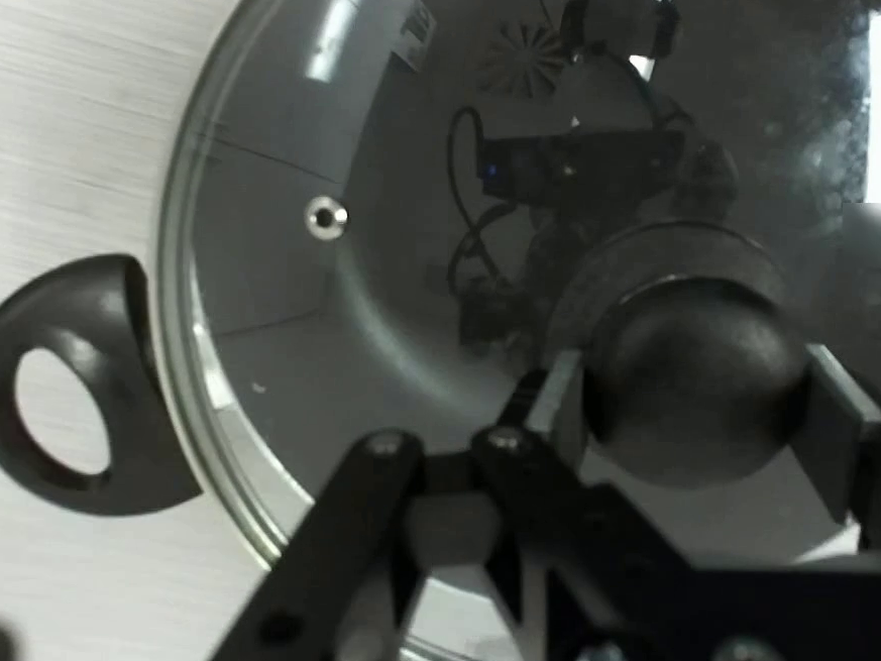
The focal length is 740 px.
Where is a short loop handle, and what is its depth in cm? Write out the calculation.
Location: (136, 437)
Opposite edges: (39, 275), (102, 515)
Apparent size = √((102 - 39)² + (515 - 275)²) = 248 px
Physical size ≈ 7.9 cm
Depth = focal length × physical size / apparent size = 740 × 7.9 / 248 = 23.6 cm
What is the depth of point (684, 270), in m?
0.163
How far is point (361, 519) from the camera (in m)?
0.100
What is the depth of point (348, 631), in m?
0.083
